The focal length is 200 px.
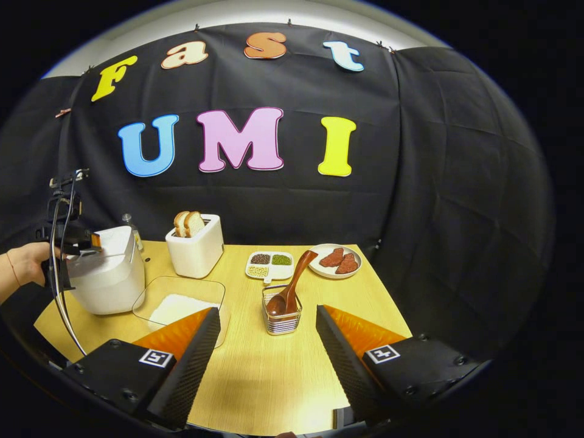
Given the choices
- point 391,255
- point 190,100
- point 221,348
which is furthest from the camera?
point 391,255

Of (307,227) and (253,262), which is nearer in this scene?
(253,262)

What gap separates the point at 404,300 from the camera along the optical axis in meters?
0.781

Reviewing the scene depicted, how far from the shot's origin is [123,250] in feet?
1.100

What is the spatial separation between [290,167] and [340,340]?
78.1 cm

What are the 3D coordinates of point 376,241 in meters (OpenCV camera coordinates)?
(0.479, 0.136, 1.012)

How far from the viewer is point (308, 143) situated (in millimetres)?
770

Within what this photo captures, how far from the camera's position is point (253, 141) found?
733mm

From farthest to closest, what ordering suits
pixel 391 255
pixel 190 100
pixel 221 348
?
pixel 391 255
pixel 190 100
pixel 221 348

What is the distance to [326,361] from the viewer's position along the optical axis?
11.79 inches

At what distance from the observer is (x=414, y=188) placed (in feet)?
2.594

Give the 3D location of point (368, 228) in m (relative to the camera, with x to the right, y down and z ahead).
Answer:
(0.408, 0.054, 0.971)

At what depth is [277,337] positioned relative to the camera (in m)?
0.363

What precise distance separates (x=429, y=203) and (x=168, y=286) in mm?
1038

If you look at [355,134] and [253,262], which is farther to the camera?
[355,134]

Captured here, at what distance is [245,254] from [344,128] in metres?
0.743

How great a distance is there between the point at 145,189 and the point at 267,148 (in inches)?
24.15

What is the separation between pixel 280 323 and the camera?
357mm

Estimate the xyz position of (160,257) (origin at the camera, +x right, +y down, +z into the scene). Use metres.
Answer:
(-0.528, 0.178, 0.642)

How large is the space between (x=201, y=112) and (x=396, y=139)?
0.937 meters

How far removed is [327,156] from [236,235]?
0.578 m

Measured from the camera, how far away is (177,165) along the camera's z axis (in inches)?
28.15
